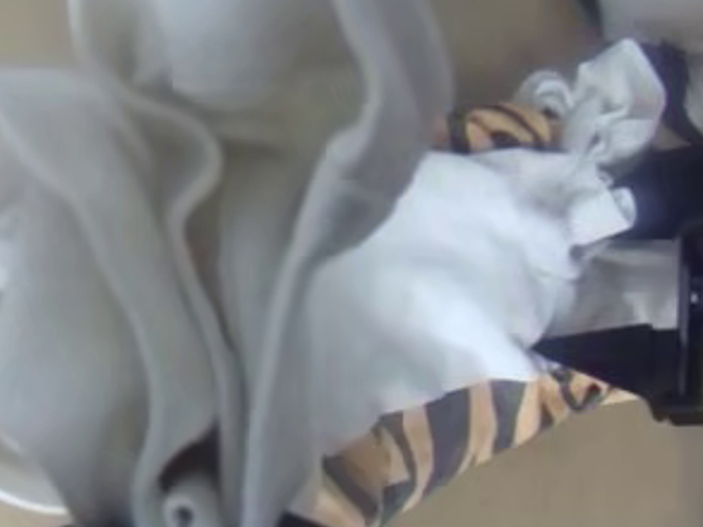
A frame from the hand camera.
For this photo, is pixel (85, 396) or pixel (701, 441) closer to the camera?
pixel (85, 396)

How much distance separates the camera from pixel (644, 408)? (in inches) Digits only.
21.6

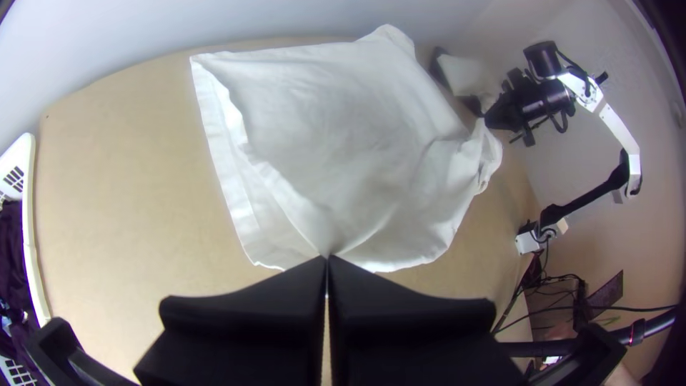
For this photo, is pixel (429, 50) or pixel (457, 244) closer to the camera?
pixel (457, 244)

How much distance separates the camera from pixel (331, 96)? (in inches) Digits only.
16.6

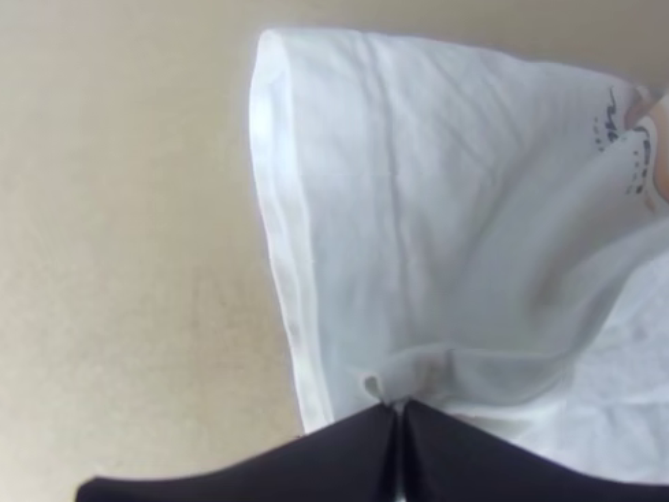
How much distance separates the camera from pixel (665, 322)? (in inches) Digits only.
6.4

